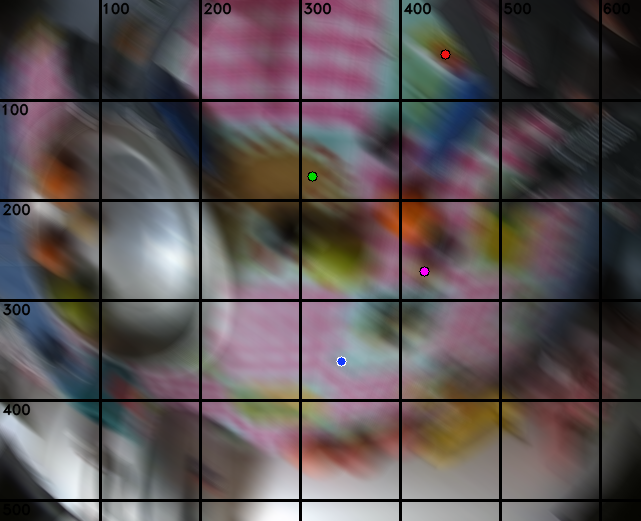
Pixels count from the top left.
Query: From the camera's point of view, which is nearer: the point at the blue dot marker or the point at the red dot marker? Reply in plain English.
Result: Measured from the camera, the closer of the point at the blue dot marker and the point at the red dot marker is the point at the red dot marker.
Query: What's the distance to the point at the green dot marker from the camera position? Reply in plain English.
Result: The point at the green dot marker is at a depth of 6.4 inches.
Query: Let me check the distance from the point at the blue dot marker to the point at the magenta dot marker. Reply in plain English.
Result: The point at the blue dot marker and the point at the magenta dot marker sit about 5.2 inches from each other.
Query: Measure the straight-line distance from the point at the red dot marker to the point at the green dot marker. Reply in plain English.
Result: Taking depth into account, the point at the red dot marker and the point at the green dot marker are 5.8 inches apart.
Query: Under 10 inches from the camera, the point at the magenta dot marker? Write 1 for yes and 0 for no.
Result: 1
